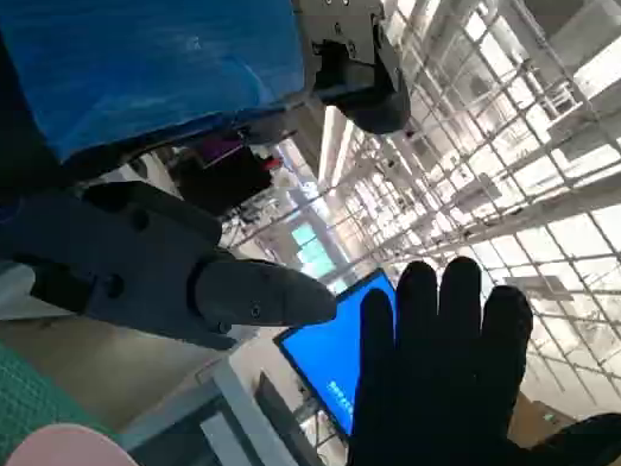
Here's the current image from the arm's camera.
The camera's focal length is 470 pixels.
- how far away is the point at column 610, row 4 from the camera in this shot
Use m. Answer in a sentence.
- Along the camera's viewing axis, the point at column 610, row 4 is 2.50 metres out.
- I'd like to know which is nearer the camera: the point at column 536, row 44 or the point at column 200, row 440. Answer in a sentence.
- Of the point at column 536, row 44 and the point at column 200, row 440, the one in front from the camera's view is the point at column 200, row 440.
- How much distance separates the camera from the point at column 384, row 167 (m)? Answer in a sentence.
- The depth at the point at column 384, row 167 is 5.75 metres.
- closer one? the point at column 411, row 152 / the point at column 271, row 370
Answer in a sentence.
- In the comparison between the point at column 411, row 152 and the point at column 271, row 370, the closer to the camera is the point at column 271, row 370.
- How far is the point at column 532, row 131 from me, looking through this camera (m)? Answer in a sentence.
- The z-distance from the camera to the point at column 532, row 131 is 3.65 metres.
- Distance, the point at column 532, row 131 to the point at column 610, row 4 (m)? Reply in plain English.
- Straight-line distance, the point at column 532, row 131 to the point at column 610, row 4: 1.24 metres.
